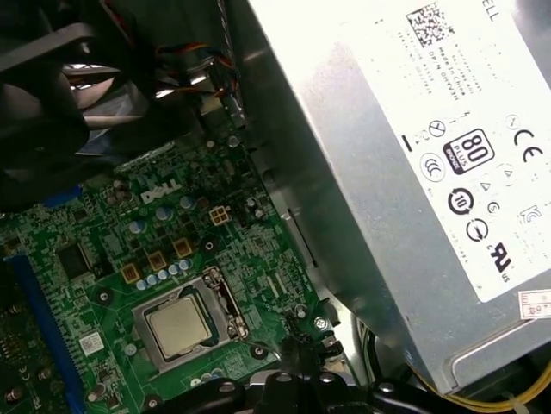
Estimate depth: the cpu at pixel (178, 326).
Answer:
21.4 cm
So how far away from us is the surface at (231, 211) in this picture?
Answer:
22.5 cm
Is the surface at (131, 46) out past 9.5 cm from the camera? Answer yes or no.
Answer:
yes
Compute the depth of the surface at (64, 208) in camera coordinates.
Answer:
22.1 cm
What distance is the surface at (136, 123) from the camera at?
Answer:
15.8 cm
